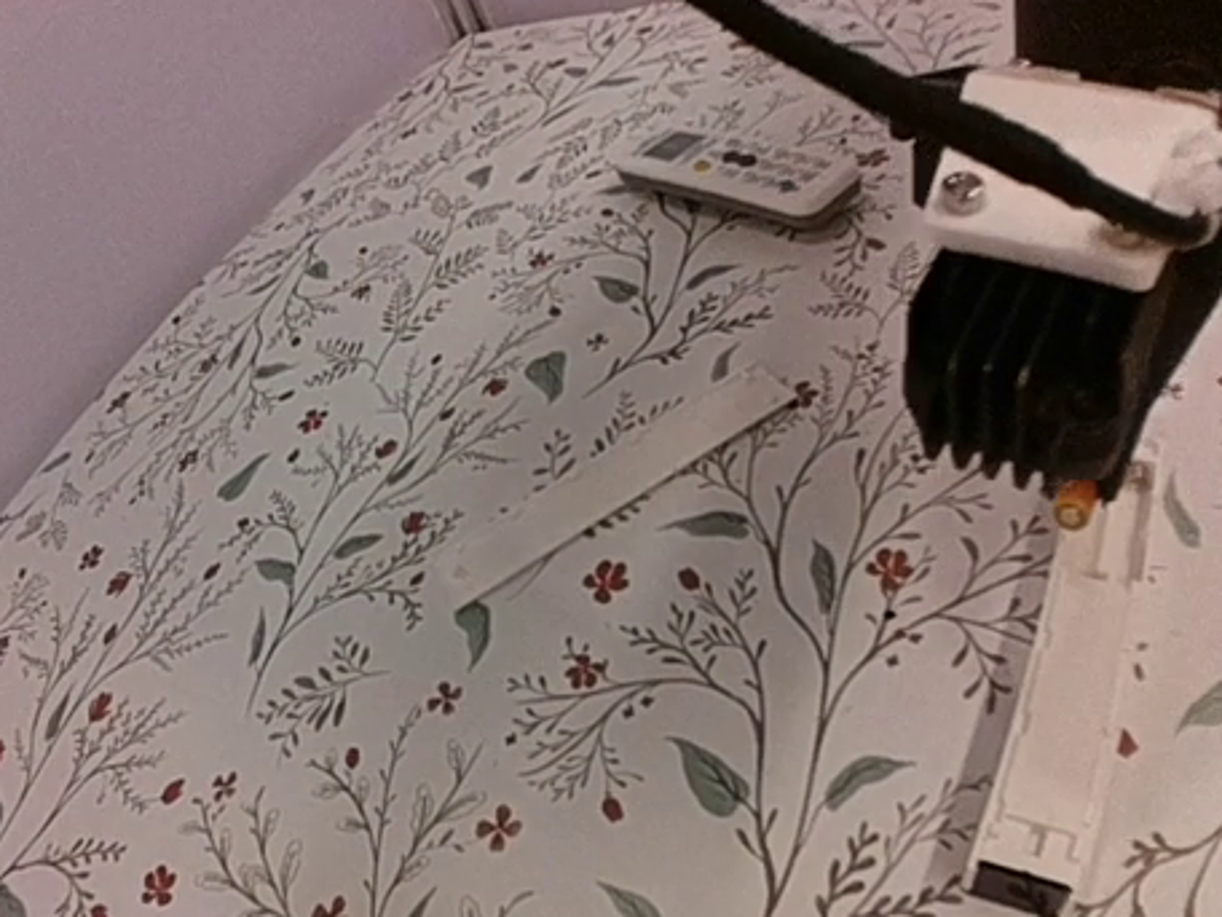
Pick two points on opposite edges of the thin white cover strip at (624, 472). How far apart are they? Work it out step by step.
Physical size ≈ 15.0 cm
Edge pixels: (441, 584), (778, 380)
Size in pixels = √((778 - 441)² + (584 - 380)²) = 394 px
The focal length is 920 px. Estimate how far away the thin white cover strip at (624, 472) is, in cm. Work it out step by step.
Depth = focal length · physical size / size in pixels = 920 · 15.0 / 394 = 35.0 cm
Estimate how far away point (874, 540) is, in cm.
28.4
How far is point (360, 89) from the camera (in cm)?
71.2
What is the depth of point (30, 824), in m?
0.346
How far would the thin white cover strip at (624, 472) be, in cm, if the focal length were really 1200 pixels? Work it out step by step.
Depth = focal length · physical size / size in pixels = 1200 · 15.0 / 394 = 45.7 cm
